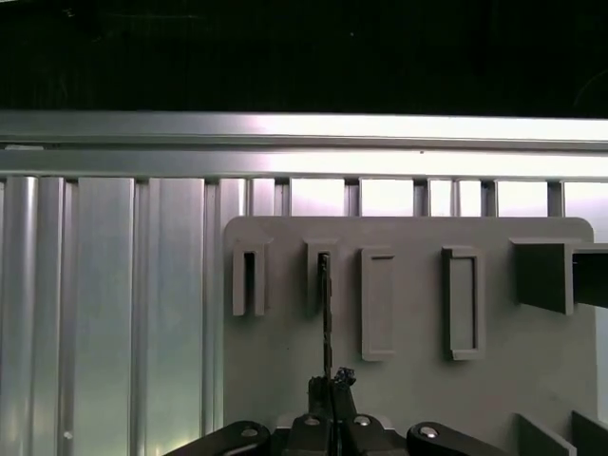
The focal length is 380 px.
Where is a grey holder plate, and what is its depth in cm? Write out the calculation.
Position in the image: (452, 337)
Edge pixels: (224, 332), (594, 334)
Size in the image = sqrt((594 - 224)^2 + (334 - 332)^2) = 370 px
Real size: about 20.7 cm
Depth = focal length * real size / size in the image = 380 * 20.7 / 370 = 21.3 cm
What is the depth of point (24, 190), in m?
0.21
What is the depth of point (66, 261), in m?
0.21
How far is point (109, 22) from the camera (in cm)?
99.3
